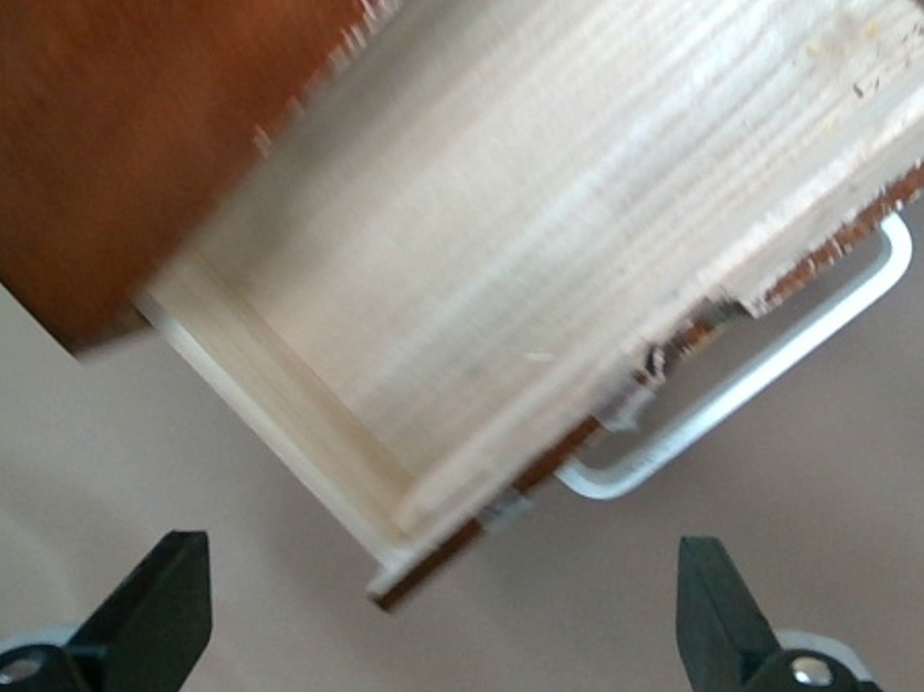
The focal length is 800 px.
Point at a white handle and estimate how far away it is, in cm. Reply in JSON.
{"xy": [614, 481], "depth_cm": 32.7}
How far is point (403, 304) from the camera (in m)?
0.36
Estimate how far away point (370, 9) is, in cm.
24.8
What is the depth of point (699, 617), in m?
0.13
